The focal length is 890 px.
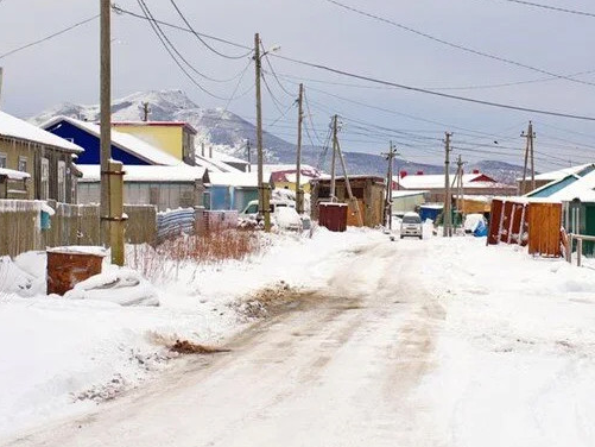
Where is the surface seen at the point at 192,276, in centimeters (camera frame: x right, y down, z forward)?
(-250, 127, 2152)

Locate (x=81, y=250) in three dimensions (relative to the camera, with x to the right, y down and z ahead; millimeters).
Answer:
(-3992, 493, 16691)

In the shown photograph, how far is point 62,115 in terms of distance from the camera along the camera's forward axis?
64.9m

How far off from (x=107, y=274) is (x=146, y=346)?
4074 mm

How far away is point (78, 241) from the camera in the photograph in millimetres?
25615

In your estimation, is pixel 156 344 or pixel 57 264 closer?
pixel 156 344

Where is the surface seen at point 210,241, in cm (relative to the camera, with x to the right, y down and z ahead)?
(-281, 60, 2906)

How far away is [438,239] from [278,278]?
36.5 meters

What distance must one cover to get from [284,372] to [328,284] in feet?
45.0

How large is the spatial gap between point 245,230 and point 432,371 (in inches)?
1155

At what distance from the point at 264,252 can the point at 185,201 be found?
22.6 meters

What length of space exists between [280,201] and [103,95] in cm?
5603

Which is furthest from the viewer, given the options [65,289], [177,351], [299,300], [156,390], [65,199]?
[65,199]

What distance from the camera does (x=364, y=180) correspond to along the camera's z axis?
7875 cm

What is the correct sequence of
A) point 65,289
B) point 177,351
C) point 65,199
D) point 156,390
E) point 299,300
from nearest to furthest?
point 156,390, point 177,351, point 65,289, point 299,300, point 65,199

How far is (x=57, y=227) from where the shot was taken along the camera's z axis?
2353cm

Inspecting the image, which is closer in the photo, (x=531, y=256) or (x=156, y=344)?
(x=156, y=344)

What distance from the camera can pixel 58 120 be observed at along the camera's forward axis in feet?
209

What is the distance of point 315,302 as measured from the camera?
2001 cm

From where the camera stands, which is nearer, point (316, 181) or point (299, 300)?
point (299, 300)

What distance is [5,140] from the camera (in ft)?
103

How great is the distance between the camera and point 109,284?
1616 centimetres

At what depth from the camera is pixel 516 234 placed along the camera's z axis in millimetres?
46729
